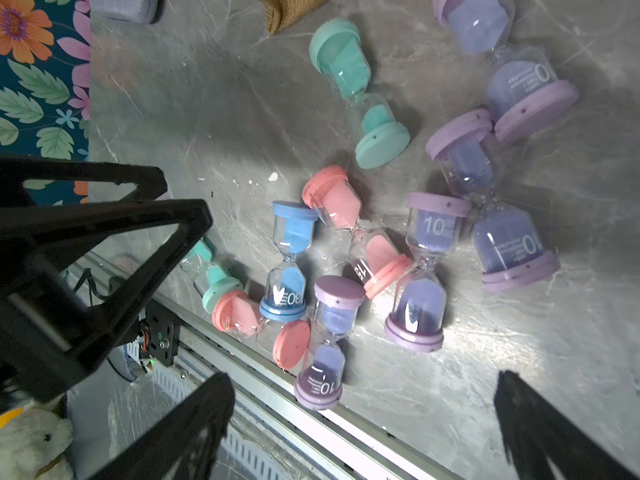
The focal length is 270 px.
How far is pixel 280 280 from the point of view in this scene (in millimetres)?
259

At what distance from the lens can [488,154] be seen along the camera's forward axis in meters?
0.158

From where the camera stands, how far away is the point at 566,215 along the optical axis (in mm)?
153

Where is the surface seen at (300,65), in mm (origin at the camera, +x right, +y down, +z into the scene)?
(-18, -163, 270)

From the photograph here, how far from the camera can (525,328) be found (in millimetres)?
170

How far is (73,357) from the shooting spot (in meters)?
0.109

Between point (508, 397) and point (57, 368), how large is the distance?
5.90 inches

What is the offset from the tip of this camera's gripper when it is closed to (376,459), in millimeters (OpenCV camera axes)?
(39, 139, 150)

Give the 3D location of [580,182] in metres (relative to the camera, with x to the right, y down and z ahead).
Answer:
(0.164, -0.034, 0.148)

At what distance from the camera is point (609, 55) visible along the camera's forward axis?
0.136m

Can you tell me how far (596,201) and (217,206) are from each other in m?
0.366

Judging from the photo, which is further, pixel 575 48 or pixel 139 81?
pixel 139 81

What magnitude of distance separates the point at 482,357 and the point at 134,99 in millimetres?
573

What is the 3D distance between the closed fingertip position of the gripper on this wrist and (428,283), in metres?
0.111

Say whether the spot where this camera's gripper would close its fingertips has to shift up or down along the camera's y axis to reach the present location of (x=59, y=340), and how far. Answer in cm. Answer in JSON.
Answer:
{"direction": "up", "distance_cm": 1.7}

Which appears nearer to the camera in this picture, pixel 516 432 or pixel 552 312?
pixel 516 432

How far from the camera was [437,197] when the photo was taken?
160 millimetres

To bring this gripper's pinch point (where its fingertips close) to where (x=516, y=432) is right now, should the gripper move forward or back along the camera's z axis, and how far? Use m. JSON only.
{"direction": "back", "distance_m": 0.022}

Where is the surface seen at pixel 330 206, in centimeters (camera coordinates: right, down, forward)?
(1.0, -2.6, 22.4)

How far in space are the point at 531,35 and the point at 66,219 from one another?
10.57 inches

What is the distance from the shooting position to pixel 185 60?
14.92 inches

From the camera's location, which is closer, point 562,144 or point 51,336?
point 51,336

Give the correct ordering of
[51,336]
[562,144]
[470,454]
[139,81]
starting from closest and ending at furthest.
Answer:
1. [51,336]
2. [562,144]
3. [470,454]
4. [139,81]

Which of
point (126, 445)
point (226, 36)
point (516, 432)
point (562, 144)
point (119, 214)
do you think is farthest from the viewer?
point (126, 445)

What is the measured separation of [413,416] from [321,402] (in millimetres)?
79

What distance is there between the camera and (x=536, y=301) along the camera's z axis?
0.544ft

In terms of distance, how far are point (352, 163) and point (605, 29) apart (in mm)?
184
